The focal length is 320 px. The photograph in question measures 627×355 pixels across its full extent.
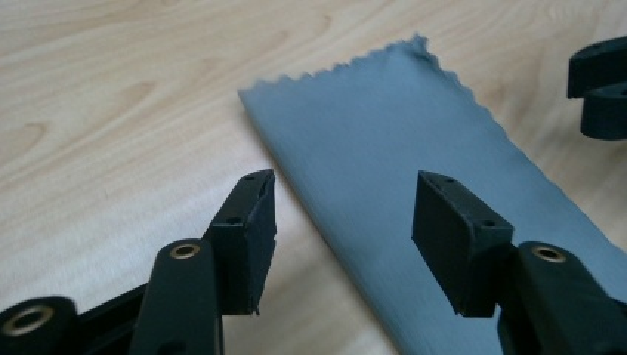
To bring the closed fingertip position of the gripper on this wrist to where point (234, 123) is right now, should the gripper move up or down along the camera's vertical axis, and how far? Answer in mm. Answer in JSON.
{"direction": "up", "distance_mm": 33}

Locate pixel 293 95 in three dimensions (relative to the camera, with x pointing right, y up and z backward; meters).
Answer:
(-0.010, 0.043, -0.169)

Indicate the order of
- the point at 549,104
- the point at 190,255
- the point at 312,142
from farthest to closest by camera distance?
the point at 549,104, the point at 312,142, the point at 190,255

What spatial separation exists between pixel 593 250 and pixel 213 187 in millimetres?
177

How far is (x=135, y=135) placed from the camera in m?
0.148

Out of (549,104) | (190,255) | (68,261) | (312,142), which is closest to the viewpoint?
(190,255)

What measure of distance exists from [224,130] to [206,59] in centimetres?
4.8

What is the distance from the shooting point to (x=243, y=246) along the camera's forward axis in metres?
0.070

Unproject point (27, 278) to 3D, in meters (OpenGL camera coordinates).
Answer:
(-0.104, -0.037, -0.116)

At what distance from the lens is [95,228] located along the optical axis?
12.7cm

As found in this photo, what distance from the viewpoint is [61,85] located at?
0.507 feet

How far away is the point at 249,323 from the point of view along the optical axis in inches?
4.73

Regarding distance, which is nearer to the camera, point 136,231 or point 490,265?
point 490,265

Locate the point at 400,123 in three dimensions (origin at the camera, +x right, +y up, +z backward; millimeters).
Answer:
(47, 29, -172)

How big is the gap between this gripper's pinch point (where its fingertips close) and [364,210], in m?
0.034

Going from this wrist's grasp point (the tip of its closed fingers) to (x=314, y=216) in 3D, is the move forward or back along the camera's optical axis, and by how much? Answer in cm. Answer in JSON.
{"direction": "forward", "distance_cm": 2.8}

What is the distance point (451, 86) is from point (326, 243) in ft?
0.407

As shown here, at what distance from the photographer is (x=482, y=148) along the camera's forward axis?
0.169 meters

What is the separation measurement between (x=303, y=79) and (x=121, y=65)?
0.312 feet

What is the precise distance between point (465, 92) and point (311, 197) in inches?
4.72

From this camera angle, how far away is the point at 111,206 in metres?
0.132

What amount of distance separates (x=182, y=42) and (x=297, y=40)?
66mm

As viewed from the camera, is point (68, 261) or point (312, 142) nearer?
point (68, 261)

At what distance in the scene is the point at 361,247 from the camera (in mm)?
135

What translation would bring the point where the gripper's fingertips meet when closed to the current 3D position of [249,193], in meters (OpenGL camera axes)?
(-0.027, 0.002, 0.028)

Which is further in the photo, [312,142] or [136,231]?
[312,142]

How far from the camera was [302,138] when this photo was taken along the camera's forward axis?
0.158 meters
